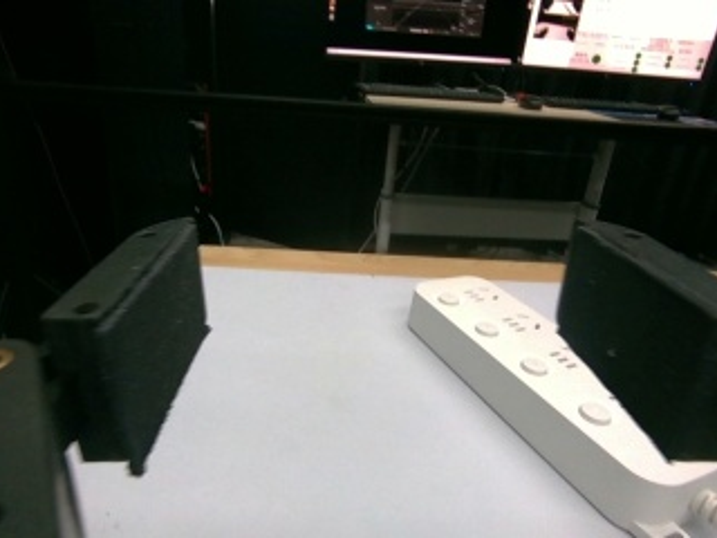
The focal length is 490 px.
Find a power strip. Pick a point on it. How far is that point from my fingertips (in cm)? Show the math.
Where the fingertips would meet: at (390, 278), depth ≈ 11.2 cm
Power strip: at (491, 337), depth ≈ 30.8 cm
Forward = object depth − fingertip depth = 30.8 − 11.2 = 19.6 cm
Right of the fingertips ≈ 8.1 cm
Down from the fingertips ≈ 4.1 cm
Distance = √(forward² + right² + down²) = √(19.6² + 8.1² + 4.1²) = 21.6 cm
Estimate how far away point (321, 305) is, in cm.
39.4
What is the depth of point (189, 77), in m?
1.38
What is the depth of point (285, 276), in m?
0.44
